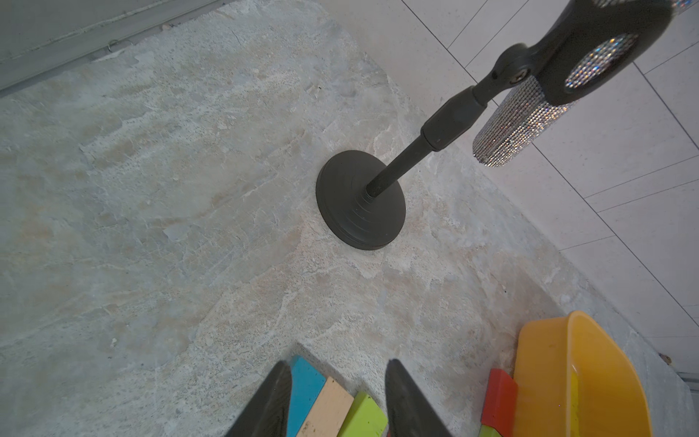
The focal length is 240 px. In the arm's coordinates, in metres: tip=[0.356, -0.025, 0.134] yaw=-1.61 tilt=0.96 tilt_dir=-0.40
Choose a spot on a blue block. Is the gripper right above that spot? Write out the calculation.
Blue block: pixel (307, 380)
Spot straight below the gripper: (271, 354)
Gap right in the image ~ 0.027 m
Gap up in the image ~ -0.017 m
Image right, in the arm's axes = (cos(yaw), sin(yaw)) = (cos(-1.61), sin(-1.61)) = (-0.039, -0.999)
Image up, in the arm's axes = (-sin(yaw), cos(yaw)) = (0.999, -0.039)
Move = gap right * image right + gap up * image up = 0.027 * (-0.039, -0.999) + (-0.017) * (0.999, -0.039) = (-0.018, -0.026) m
Target = tip + move = (0.356, -0.025) + (-0.018, -0.026) = (0.338, -0.051) m
Length of the move = sqrt((-0.018)**2 + (-0.026)**2) = 0.032 m
Lined up (within 0.02 m)? 0.032 >= 0.02, so no
